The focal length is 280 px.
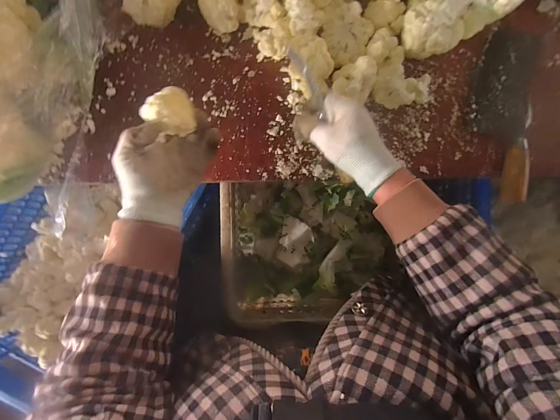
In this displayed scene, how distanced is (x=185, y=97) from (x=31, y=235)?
55.0cm

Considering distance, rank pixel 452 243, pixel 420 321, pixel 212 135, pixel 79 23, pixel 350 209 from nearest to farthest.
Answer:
pixel 452 243 → pixel 420 321 → pixel 212 135 → pixel 79 23 → pixel 350 209

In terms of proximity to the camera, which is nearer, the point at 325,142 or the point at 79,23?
the point at 325,142

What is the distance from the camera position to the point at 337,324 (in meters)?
0.279

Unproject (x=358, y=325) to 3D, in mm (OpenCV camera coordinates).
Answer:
(76, 112, 273)

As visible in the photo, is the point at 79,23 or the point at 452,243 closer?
the point at 452,243

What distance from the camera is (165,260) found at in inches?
12.60

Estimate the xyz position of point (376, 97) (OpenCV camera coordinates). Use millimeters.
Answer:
(147, -171, 431)

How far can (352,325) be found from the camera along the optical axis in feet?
0.895

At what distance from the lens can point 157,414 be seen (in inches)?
9.37

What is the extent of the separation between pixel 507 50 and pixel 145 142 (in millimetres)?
551

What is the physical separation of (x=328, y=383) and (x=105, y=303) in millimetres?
213

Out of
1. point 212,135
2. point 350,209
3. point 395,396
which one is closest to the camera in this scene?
point 395,396

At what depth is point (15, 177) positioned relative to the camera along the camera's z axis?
1.225ft

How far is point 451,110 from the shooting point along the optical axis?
1.474ft

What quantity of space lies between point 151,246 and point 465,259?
1.056 ft

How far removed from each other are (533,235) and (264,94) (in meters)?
0.597

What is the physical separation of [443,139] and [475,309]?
28.7cm

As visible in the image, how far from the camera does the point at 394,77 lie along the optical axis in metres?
0.412

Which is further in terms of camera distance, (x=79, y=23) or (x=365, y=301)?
(x=79, y=23)

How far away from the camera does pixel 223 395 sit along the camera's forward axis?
0.749 feet

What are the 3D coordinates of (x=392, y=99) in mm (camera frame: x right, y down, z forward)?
(170, -166, 426)

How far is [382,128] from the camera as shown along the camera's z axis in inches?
17.72
